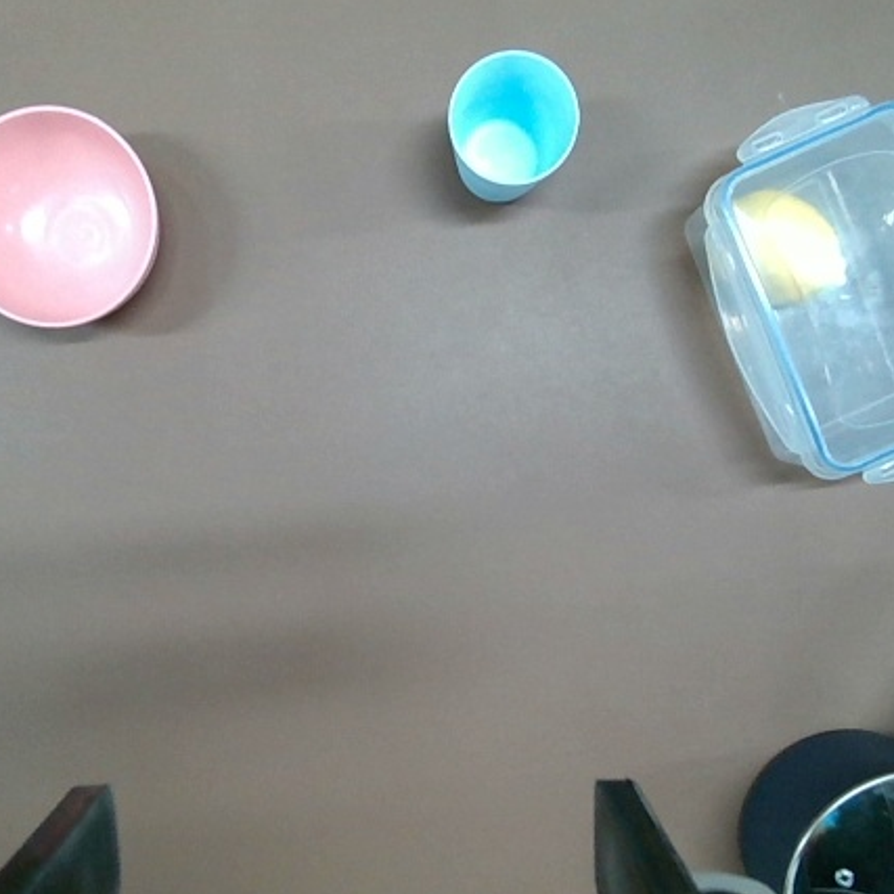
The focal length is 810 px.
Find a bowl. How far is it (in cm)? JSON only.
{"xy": [47, 195], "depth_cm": 54.5}
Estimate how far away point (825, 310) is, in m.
0.528
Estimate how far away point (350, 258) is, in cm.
56.0
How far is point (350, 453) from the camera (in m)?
0.575
